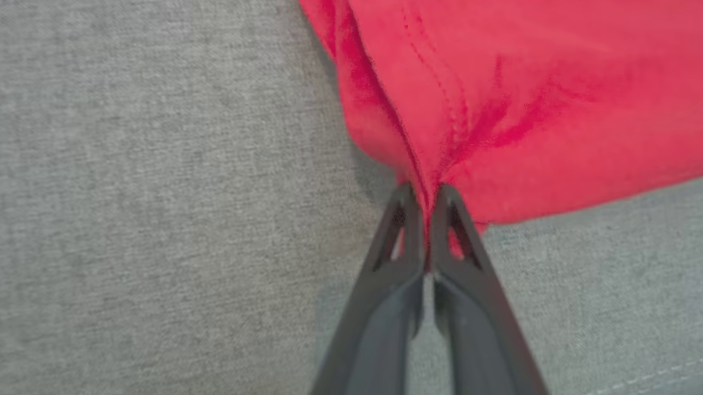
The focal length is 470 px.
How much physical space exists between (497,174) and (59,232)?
0.120 metres

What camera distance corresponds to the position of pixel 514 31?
0.132 meters

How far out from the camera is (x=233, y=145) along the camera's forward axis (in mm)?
143

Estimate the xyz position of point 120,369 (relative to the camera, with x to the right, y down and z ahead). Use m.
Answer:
(-0.059, 0.044, 0.141)

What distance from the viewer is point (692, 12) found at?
0.140 metres

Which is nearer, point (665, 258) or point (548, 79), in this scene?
point (548, 79)

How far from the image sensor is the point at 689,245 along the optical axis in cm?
15.3

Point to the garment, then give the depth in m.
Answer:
(593,55), 0.133 m

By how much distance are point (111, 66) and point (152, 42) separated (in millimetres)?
13

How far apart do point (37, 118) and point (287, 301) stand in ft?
0.281

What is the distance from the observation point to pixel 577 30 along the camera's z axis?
0.449ft

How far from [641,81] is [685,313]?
3.26 inches

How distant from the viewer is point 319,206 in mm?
142

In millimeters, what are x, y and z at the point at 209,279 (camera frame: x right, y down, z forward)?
(-38, 22, 141)

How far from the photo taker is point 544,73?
0.428 ft

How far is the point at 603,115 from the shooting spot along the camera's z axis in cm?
13.7
